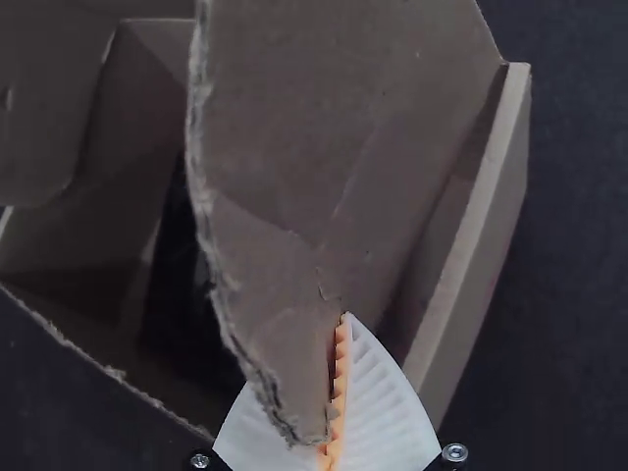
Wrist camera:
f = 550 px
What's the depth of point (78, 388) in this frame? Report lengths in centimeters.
Approx. 25.8 cm

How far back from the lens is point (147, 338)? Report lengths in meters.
Approx. 0.247 m

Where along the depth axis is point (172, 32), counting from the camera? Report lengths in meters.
Approx. 0.215 m

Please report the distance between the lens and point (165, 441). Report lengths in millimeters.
Approx. 232 mm

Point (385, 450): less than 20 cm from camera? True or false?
True

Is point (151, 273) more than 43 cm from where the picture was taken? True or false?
False

